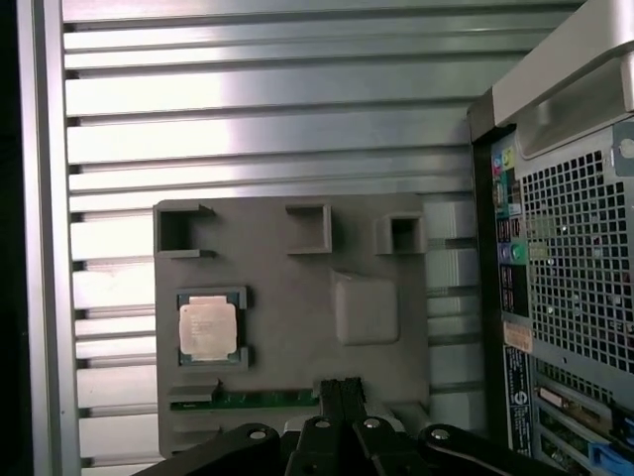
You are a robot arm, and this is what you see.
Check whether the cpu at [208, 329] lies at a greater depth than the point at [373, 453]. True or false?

True

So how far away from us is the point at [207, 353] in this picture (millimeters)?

About 300 mm from the camera.

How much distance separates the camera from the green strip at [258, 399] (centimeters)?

About 30.1 cm from the camera.

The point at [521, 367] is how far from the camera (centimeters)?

Roughly 30.8 cm.

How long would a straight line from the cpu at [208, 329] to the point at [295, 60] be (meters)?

Just about 0.230 m.

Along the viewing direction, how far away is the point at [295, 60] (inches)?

Somewhere near 12.9 in.

